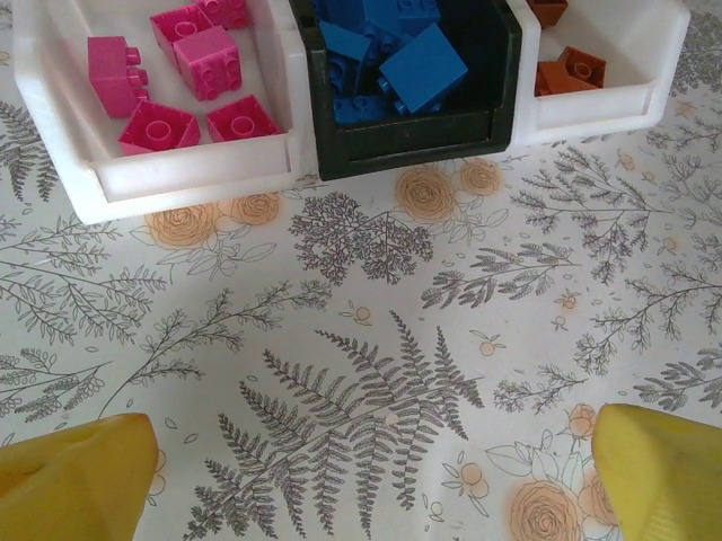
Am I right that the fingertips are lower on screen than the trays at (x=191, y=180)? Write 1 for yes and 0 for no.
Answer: 1
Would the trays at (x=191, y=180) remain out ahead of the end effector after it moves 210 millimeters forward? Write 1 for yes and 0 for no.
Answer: 0
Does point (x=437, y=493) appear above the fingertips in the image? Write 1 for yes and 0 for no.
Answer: 0
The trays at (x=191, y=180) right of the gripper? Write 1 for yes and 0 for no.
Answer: 0
